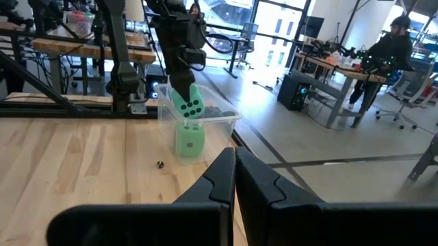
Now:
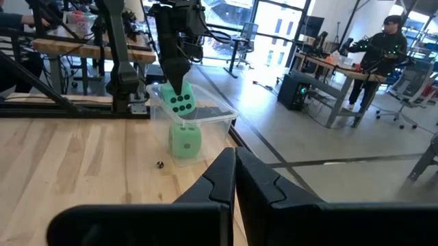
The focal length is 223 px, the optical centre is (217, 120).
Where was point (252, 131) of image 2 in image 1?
[251, 131]
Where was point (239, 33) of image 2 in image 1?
[239, 33]
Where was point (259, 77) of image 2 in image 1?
[259, 77]
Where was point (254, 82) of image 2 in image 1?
[254, 82]
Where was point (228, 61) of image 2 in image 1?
[228, 61]
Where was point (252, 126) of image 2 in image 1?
[251, 125]
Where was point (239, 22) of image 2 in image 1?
[239, 22]
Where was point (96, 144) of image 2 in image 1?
[96, 144]
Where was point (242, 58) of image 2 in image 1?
[242, 58]
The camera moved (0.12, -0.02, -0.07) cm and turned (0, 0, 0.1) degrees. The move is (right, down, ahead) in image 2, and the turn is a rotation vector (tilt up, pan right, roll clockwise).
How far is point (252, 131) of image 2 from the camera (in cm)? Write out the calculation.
Match in image 1: (251, 131)
Lens distortion: small
With the camera's turn undone = (251, 131) rotated by (0, 0, -0.1) degrees = (251, 131)
Disparity in x = 251 - 252 = -1 px, too small to triangulate
Depth by eye ~ 264.7 cm
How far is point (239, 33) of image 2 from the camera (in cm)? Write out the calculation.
Match in image 1: (239, 33)
Lens distortion: small
With the camera's turn undone = (239, 33) rotated by (0, 0, -0.1) degrees = (239, 33)
Disparity in x = 239 - 239 = 0 px, too small to triangulate
Depth by eye ~ 498.0 cm
